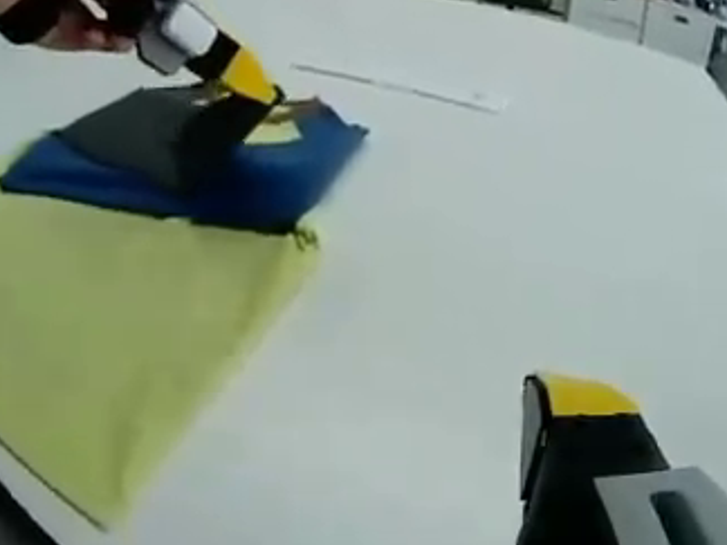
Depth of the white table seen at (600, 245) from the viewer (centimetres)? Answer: 36.6 cm
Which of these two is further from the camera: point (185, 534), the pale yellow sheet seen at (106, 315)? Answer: The pale yellow sheet seen at (106, 315)
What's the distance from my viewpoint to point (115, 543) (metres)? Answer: 0.178 m
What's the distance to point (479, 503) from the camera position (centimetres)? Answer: 21.7 cm
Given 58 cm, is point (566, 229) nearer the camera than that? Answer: Yes
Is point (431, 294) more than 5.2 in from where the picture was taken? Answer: Yes
